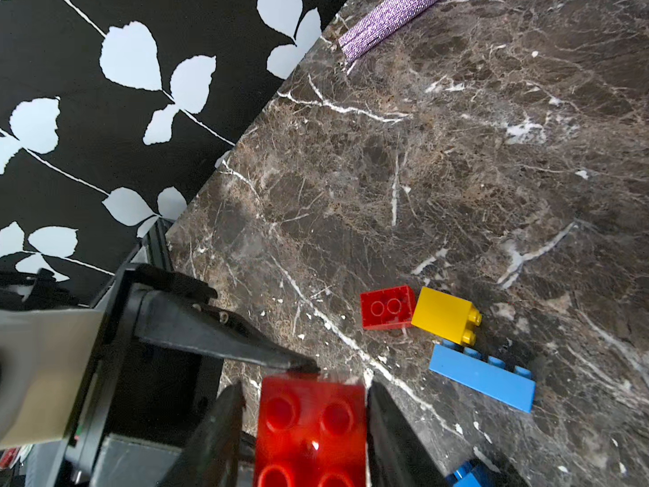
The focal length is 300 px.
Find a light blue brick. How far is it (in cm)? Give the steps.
Location: (482, 378)
Edge pixels: (477, 390), (491, 357)
Apparent span = sqrt((491 - 477)^2 + (390 - 357)^2) = 36 px
Actual span ≈ 2.4 cm
Depth = focal length * actual span / apparent span = 300 * 2.4 / 36 = 20.0 cm
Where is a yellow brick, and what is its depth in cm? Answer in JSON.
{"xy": [446, 316], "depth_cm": 23.8}
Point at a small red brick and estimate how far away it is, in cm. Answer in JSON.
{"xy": [387, 307], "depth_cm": 27.9}
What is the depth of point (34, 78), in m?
0.453
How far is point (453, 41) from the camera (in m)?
0.367
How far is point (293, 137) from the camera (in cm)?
48.7
